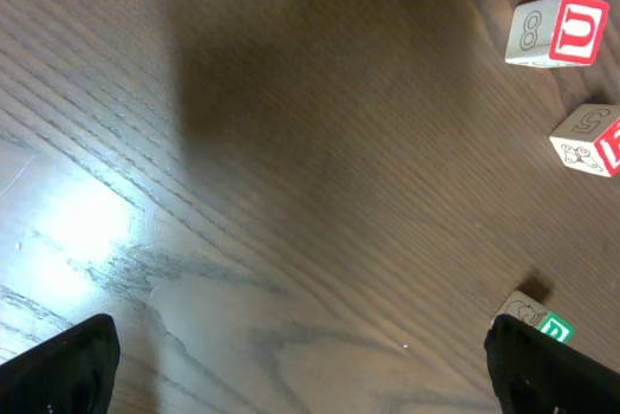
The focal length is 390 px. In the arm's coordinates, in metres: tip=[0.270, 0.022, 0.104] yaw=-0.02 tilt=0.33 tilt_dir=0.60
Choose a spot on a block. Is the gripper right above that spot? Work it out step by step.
Block: pixel (558, 23)
Going straight down, the gripper lands at: (237, 207)
Offset right in the picture ~ 0.156 m
Offset up in the picture ~ 0.095 m
Picture right, in the arm's axes = (cos(yaw), sin(yaw)) = (cos(-0.02), sin(-0.02)) = (1.000, -0.020)
Picture up, in the arm's axes = (-sin(yaw), cos(yaw)) = (0.020, 1.000)
Move = offset right * picture right + offset up * picture up = 0.156 * (1.000, -0.020) + 0.095 * (0.020, 1.000) = (0.158, 0.092) m
Target = tip + move = (0.270, 0.022) + (0.158, 0.092) = (0.428, 0.114) m
Length of the move = sqrt(0.158**2 + 0.092**2) = 0.183 m
Lined up (within 0.02 m)? 0.183 >= 0.02, so no
